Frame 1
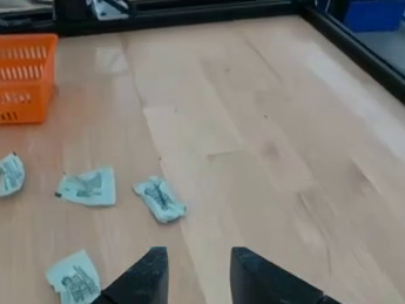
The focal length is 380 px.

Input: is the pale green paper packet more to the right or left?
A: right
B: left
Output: B
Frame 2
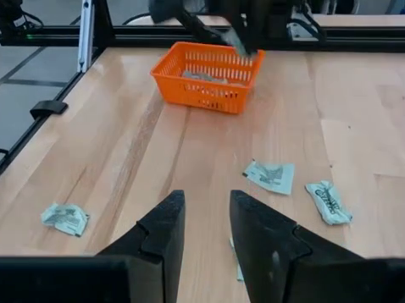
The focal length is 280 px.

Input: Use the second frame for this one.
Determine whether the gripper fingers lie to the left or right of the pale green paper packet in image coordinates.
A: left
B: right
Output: A
